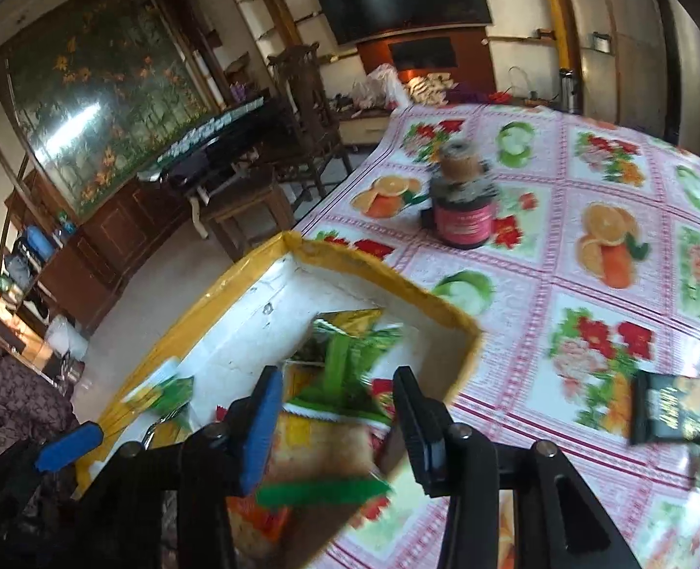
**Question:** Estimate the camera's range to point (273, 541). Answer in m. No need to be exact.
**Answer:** 0.12

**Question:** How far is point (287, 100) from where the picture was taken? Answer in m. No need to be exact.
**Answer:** 1.13

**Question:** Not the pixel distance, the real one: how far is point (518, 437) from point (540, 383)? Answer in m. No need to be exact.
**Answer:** 0.04

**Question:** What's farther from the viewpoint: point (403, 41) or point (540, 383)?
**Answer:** point (403, 41)

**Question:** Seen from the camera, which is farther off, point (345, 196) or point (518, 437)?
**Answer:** point (345, 196)

